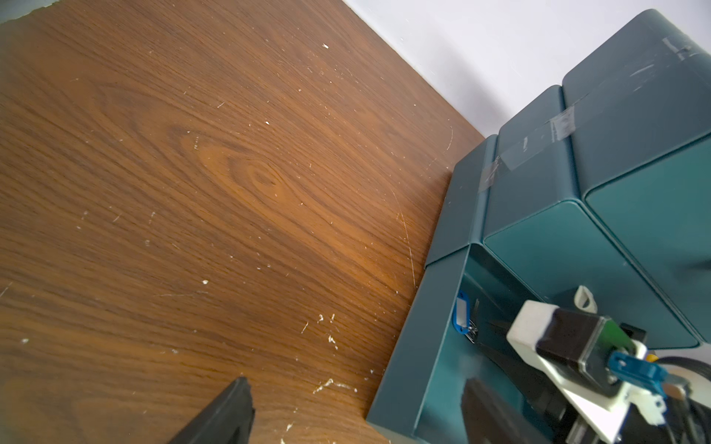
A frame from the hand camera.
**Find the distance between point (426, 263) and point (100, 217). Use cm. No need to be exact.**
27 centimetres

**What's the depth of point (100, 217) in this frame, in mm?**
I'd estimate 160 millimetres.

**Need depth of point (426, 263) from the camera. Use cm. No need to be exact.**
It's 28 centimetres away.

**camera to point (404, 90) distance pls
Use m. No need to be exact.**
The depth is 0.42 metres.

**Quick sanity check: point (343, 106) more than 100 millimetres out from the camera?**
yep

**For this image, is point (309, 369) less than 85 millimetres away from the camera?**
nope

